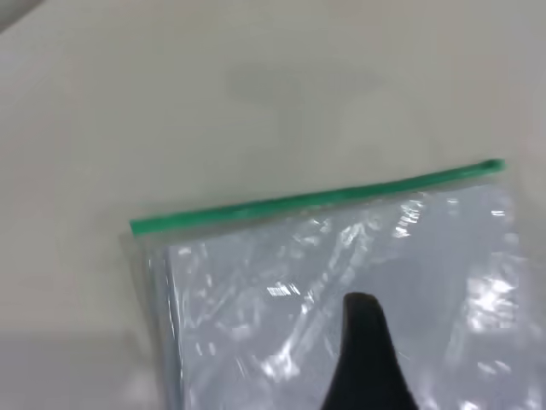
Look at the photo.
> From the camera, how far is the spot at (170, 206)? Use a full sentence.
Measured from the camera, the spot at (170, 206) is 355 millimetres away.
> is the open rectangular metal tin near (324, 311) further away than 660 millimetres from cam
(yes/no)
I can't find the open rectangular metal tin in this picture.
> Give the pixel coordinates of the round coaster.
This image doesn't seem to have a round coaster in it.
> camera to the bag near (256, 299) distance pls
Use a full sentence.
Relative to the camera, the bag near (256, 299) sits at a depth of 365 millimetres.
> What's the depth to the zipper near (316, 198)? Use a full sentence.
The estimated depth of the zipper near (316, 198) from the camera is 390 millimetres.
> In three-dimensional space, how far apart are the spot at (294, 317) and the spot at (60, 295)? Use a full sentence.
The actual distance between the spot at (294, 317) and the spot at (60, 295) is close to 154 millimetres.
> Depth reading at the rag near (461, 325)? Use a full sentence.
This image doesn't seem to have a rag in it.
